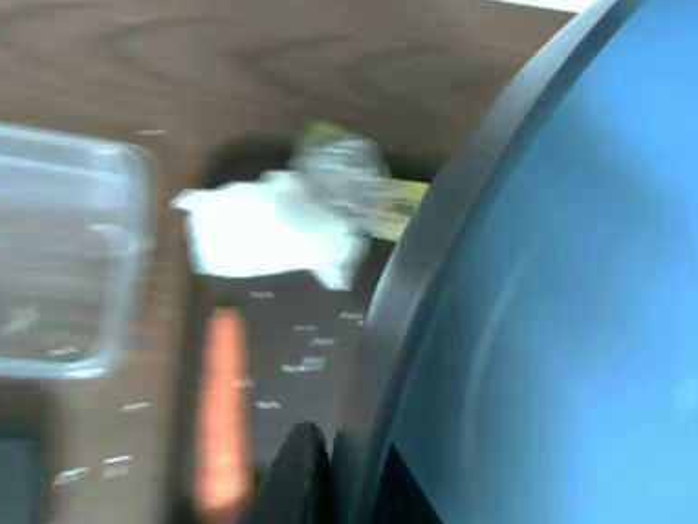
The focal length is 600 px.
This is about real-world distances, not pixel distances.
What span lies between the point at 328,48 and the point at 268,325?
0.819ft

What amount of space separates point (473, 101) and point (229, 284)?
27.6 cm

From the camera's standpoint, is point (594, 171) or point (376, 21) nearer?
point (594, 171)

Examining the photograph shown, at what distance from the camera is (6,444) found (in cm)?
35.9

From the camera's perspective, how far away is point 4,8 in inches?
17.57

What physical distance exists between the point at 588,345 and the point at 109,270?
1.166 feet

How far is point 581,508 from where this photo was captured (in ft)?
0.441

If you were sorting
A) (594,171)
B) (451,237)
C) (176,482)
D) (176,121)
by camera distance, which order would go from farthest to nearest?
(176,121) → (176,482) → (594,171) → (451,237)

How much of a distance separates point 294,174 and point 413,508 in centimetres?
38.9

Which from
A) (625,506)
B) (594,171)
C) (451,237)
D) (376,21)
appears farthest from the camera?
(376,21)

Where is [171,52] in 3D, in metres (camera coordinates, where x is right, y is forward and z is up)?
(-0.144, 0.471, 0.170)

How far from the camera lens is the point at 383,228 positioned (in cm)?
46.3

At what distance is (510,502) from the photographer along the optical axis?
125 millimetres

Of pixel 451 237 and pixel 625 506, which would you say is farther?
pixel 625 506

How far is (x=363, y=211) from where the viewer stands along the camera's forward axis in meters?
0.460

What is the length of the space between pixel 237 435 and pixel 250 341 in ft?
0.214

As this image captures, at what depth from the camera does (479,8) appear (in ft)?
1.864

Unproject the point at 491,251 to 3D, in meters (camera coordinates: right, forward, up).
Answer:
(0.025, 0.105, 0.002)

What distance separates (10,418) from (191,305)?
130 millimetres

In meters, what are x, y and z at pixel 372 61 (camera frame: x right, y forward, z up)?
(0.021, 0.519, 0.177)

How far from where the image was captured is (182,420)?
39.0 centimetres

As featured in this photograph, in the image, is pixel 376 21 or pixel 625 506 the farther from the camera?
pixel 376 21

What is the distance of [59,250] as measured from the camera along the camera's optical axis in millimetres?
402
